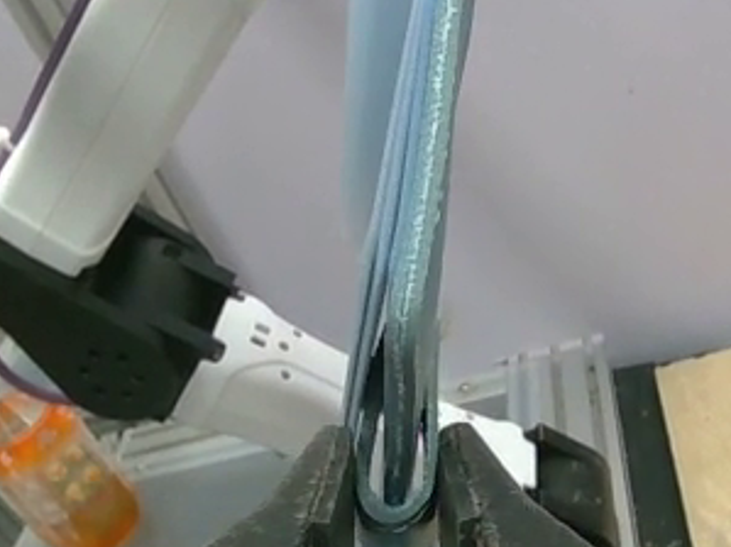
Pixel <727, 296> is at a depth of 79 centimeters.
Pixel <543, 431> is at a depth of 55 centimeters.
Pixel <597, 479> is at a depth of 55 centimeters.
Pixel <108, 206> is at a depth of 44 centimeters.
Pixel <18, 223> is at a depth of 44 centimeters.
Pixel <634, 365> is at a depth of 84 centimeters.
